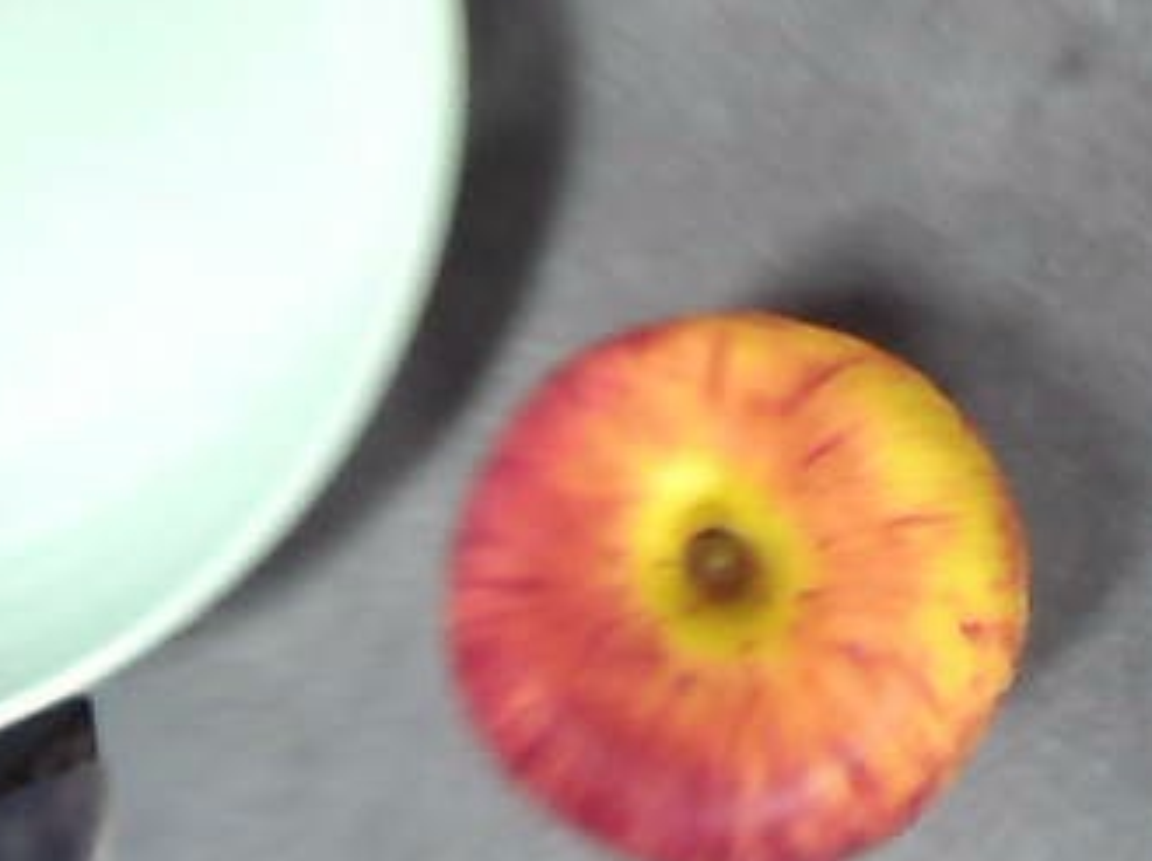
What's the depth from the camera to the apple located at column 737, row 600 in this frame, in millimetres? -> 184 millimetres.
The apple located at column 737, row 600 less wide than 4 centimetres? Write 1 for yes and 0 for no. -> 0
